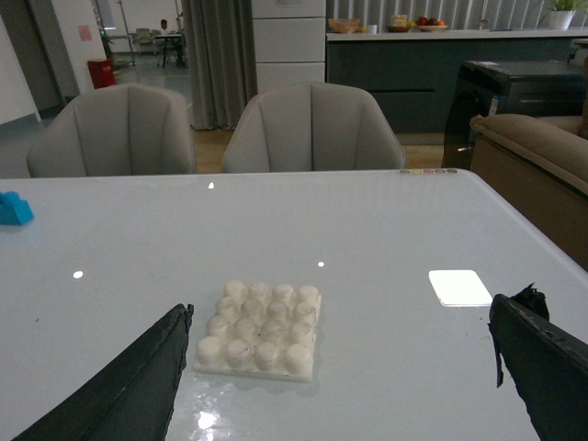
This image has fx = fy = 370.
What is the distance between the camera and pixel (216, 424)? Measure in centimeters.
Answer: The range from the camera to pixel (216, 424) is 33.9 cm.
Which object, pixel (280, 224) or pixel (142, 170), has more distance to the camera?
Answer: For pixel (280, 224) versus pixel (142, 170), the deeper object is pixel (142, 170).
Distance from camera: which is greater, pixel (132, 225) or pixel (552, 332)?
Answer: Between pixel (132, 225) and pixel (552, 332), the object deeper in the scene is pixel (132, 225).
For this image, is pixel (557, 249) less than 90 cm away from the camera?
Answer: Yes.
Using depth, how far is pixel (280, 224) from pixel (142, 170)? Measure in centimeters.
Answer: The distance from pixel (280, 224) to pixel (142, 170) is 57.3 cm.
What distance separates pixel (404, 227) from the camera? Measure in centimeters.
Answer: The range from the camera to pixel (404, 227) is 64.7 cm.
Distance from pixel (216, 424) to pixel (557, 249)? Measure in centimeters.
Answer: The actual distance between pixel (557, 249) and pixel (216, 424) is close to 56.9 cm.
